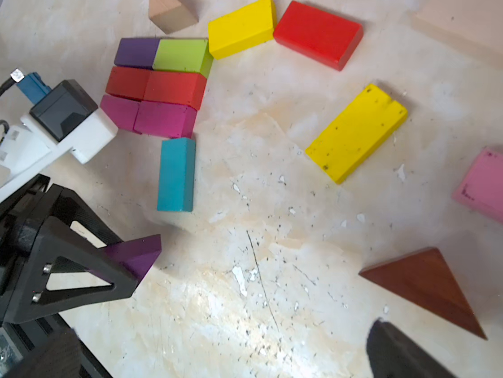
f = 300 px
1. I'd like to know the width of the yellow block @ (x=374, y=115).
0.033 m.
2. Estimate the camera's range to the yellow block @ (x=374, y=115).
0.204 m.
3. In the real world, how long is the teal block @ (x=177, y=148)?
0.062 m.
